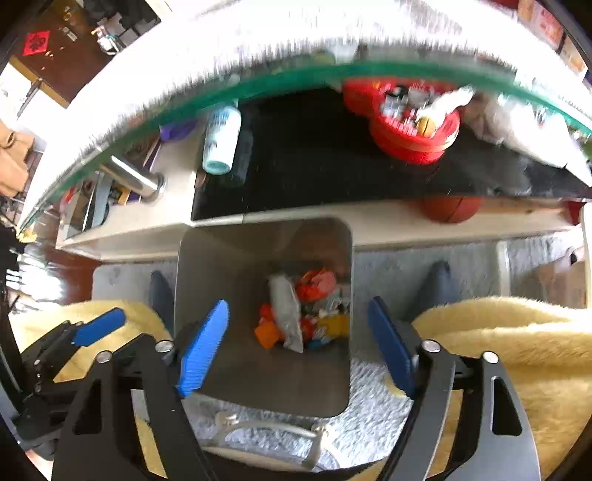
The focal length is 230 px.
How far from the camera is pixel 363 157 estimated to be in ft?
0.783

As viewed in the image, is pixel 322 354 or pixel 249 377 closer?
pixel 249 377

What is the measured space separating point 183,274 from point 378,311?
0.219 metres

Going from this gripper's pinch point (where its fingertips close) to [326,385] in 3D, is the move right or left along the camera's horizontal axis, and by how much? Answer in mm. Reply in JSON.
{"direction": "right", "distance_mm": 29}

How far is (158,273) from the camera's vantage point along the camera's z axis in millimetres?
519

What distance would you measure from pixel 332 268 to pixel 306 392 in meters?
0.231

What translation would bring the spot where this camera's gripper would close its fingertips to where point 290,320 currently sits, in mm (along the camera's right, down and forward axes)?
(-10, 91, 236)

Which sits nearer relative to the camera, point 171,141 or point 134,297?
point 171,141

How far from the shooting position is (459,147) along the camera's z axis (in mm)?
214

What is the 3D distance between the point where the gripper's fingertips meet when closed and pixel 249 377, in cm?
14.9

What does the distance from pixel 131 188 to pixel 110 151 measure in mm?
194

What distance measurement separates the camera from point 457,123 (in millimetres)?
173

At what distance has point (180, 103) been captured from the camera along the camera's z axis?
8.0 centimetres

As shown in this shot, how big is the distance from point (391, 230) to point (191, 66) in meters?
0.352

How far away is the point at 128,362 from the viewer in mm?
65

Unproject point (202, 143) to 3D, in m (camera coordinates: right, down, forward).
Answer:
(-0.138, -0.148, 0.294)

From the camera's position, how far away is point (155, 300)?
1.608ft

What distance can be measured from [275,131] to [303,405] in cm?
32.0

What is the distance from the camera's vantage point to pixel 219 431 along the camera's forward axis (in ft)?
1.148

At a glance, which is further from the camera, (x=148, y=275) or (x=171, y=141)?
(x=148, y=275)

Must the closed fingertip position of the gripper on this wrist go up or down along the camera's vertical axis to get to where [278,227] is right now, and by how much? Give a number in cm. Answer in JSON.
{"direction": "up", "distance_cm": 5.2}

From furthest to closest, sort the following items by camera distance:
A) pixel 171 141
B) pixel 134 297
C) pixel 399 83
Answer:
pixel 134 297 > pixel 171 141 > pixel 399 83

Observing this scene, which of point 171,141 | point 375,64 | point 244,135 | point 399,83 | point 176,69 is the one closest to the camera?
point 375,64

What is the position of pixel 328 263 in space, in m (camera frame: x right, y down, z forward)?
(0.056, 0.035, 0.389)

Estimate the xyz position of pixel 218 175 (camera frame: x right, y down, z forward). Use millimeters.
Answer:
(-101, -89, 278)

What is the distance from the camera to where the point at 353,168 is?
23.8 centimetres

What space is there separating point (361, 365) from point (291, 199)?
32.7 centimetres
